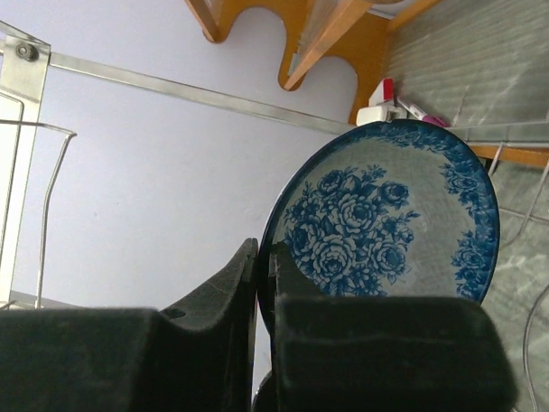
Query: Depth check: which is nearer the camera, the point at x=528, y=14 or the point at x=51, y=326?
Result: The point at x=51, y=326.
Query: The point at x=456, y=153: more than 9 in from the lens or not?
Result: No.
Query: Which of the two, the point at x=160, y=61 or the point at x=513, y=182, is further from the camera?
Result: The point at x=160, y=61.
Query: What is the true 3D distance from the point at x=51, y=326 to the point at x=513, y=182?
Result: 11.4 in.
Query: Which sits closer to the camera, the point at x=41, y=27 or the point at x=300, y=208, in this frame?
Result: The point at x=300, y=208.
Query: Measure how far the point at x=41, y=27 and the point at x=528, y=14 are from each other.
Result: 27.1 in.
